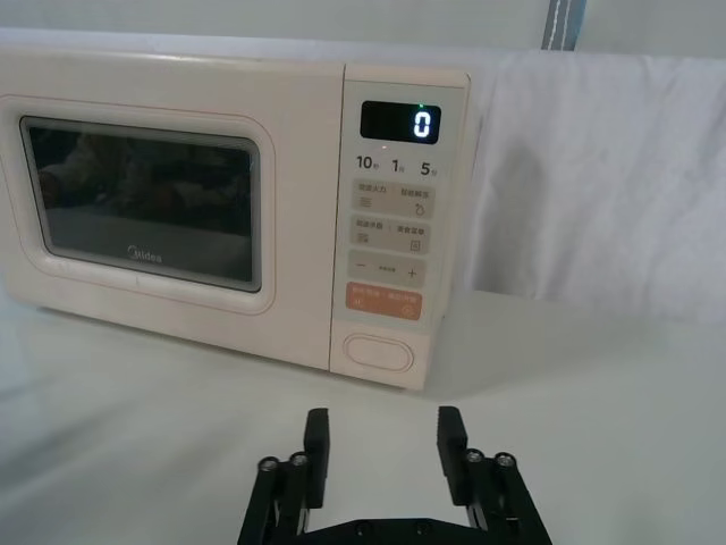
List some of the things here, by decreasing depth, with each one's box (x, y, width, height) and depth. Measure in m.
white cloth: [459, 52, 267, 272]; 0.580 m
cream microwave oven: [0, 41, 474, 347]; 0.332 m

